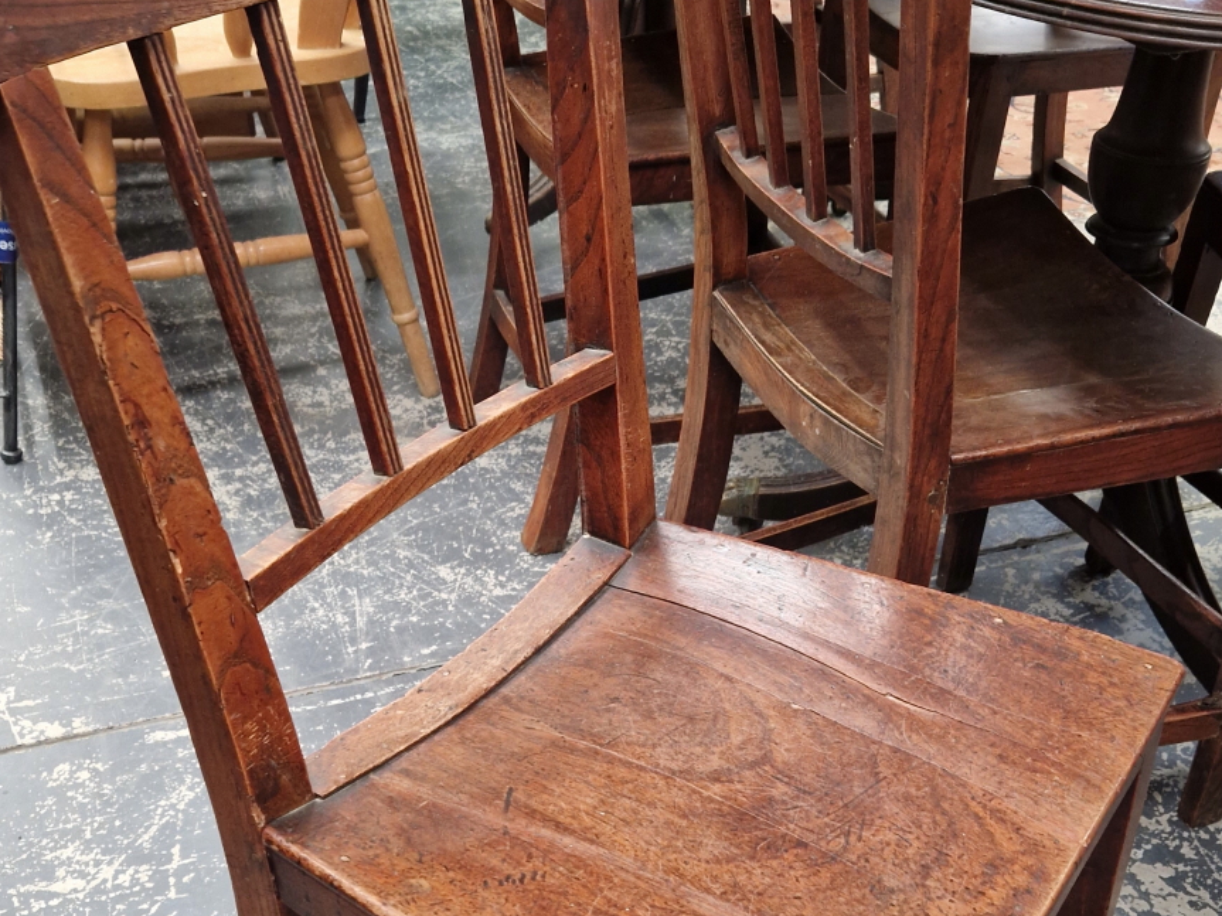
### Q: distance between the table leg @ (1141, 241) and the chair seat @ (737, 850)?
about 35.4 in

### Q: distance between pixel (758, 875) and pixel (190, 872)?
about 25.3 in

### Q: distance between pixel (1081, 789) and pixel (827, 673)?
about 5.9 in

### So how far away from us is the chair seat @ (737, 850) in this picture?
about 34.0 in

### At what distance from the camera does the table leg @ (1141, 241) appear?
about 60.9 in

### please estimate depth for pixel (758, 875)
about 33.5 in

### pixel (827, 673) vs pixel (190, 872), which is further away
pixel (190, 872)

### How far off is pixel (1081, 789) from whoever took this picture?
about 35.2 in

